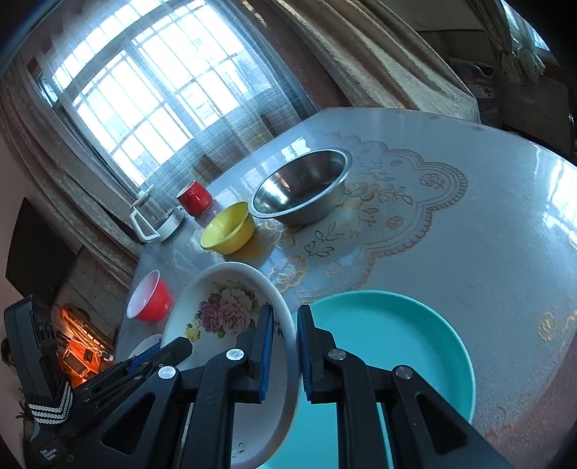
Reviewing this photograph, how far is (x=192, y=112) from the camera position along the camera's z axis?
968 mm

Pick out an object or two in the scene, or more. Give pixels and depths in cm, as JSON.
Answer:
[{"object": "teal plate", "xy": [389, 346], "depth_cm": 15.2}]

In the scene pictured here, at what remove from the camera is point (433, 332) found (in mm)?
135

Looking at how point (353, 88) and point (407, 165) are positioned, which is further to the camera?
point (353, 88)

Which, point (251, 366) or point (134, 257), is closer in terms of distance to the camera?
point (251, 366)

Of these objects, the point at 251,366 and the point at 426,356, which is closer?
the point at 251,366

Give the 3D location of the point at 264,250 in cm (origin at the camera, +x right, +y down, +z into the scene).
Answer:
(-2.8, -0.1, 33.5)

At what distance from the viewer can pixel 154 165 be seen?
46.54 inches

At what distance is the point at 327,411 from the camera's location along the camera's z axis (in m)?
0.140

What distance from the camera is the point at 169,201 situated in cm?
102.2

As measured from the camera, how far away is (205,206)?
2.007 feet

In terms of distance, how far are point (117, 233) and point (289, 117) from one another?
1.039 m

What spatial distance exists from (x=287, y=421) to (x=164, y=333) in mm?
136

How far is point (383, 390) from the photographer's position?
0.197 ft

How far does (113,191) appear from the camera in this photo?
835 millimetres

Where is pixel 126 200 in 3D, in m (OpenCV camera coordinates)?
(-0.798, -0.262, 0.901)

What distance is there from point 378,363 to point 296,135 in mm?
716

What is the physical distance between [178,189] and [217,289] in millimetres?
1044
